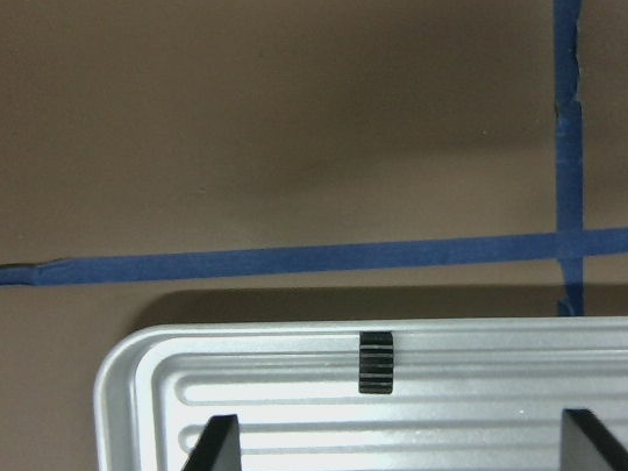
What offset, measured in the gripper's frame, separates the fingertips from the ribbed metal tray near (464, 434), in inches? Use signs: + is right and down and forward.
1.2, 1.0, 1.8
